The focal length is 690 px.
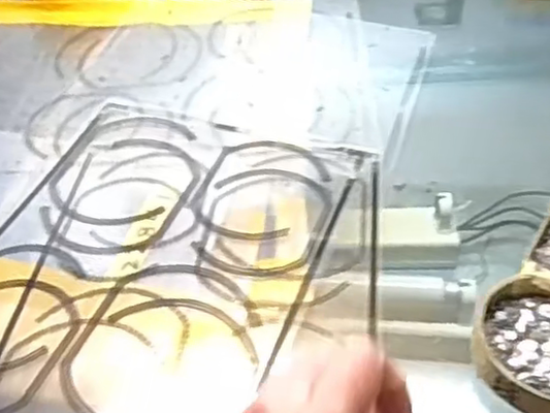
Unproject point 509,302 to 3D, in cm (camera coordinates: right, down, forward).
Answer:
(14.0, 5.7, 43.0)

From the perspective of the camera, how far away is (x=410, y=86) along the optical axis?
58.7 centimetres

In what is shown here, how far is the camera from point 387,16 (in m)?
0.782

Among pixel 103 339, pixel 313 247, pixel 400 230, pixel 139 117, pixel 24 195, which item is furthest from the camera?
pixel 400 230

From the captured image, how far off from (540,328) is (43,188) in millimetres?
358

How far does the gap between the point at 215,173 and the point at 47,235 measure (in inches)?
5.08

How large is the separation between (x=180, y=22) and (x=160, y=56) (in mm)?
66

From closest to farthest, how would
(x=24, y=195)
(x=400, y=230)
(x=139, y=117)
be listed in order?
(x=24, y=195)
(x=139, y=117)
(x=400, y=230)

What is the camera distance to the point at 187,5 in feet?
2.328

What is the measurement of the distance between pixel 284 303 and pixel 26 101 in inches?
12.81

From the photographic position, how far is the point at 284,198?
49.8cm

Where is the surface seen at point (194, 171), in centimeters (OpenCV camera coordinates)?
(-6.1, -2.6, 52.3)

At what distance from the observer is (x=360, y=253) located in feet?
1.511

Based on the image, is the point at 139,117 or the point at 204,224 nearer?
the point at 204,224

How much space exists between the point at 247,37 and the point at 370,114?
0.159 metres

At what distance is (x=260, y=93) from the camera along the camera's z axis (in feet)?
1.919

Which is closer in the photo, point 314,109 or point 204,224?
point 204,224

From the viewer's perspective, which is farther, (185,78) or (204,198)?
(185,78)

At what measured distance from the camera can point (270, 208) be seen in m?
0.493

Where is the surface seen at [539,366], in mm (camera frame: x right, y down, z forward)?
(144, 87, 395)

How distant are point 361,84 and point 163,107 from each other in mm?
169

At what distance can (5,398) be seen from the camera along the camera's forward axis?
0.397 m

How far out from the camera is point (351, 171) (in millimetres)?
509
